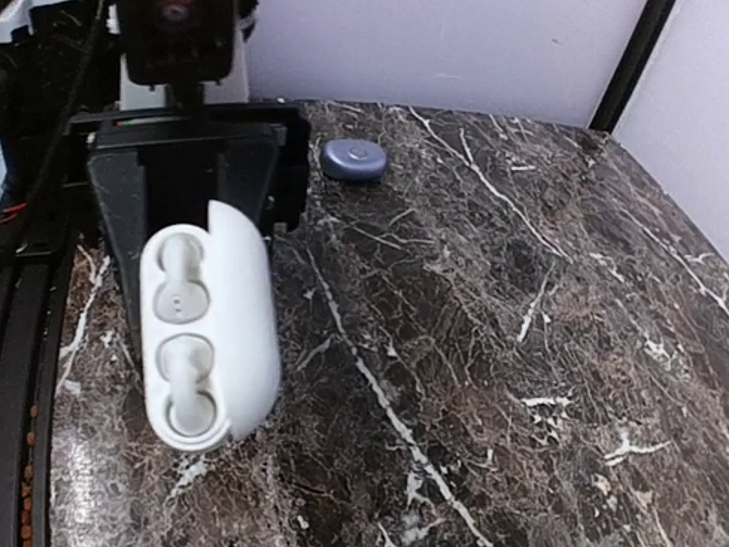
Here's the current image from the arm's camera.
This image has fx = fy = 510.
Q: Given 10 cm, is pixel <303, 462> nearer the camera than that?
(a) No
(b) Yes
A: a
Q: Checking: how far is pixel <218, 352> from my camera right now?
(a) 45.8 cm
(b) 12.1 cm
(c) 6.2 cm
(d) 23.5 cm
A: b
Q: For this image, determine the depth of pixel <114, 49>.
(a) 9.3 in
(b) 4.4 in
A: a
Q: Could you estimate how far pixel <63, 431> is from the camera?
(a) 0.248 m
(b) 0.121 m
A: a
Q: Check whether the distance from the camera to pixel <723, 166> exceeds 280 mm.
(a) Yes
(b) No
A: a
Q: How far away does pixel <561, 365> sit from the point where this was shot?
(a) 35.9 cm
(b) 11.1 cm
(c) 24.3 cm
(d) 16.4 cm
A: a
